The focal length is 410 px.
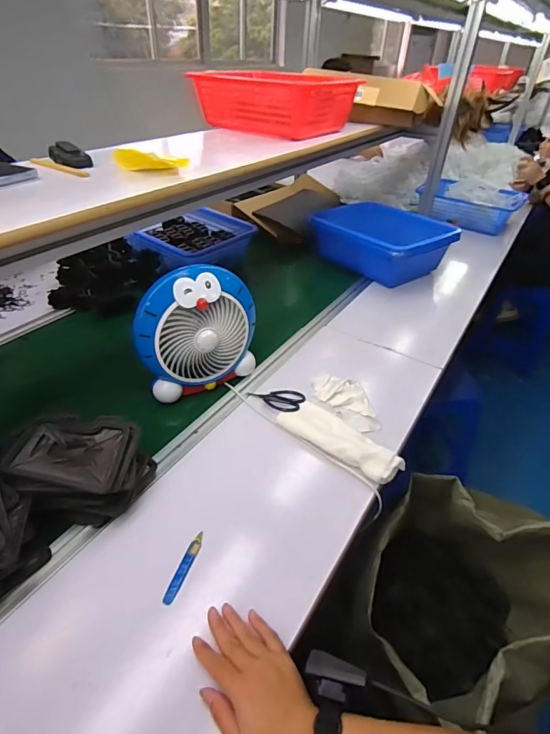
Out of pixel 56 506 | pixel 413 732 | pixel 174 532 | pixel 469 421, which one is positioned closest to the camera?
pixel 413 732

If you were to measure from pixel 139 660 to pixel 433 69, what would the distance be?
234.0 cm

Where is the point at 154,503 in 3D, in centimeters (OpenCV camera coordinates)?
(-33.7, 38.3, 115.3)

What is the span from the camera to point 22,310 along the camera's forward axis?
1022 millimetres

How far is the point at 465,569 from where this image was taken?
0.964 m

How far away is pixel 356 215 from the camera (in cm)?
133.1

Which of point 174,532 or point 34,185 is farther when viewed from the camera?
point 174,532

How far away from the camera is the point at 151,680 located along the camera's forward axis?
1.024m

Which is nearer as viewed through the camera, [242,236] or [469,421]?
[242,236]

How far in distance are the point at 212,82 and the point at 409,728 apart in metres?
1.261

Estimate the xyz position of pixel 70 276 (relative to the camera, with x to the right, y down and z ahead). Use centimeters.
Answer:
(-55.5, -24.6, 111.4)

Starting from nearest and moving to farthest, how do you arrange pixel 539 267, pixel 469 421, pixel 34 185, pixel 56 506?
pixel 56 506
pixel 34 185
pixel 469 421
pixel 539 267

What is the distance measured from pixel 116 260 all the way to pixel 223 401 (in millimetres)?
549

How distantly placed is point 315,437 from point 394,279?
0.644 metres

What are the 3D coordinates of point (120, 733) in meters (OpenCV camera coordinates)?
(-0.357, 0.845, 0.949)

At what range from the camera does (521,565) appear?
0.857m

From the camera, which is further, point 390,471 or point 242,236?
point 242,236

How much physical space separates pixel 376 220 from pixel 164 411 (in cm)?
94.8

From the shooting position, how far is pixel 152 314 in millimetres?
706

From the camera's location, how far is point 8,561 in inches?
18.54

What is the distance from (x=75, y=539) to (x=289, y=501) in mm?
887

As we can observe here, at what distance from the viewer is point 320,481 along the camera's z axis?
1.352 metres

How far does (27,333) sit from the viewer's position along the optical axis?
979mm
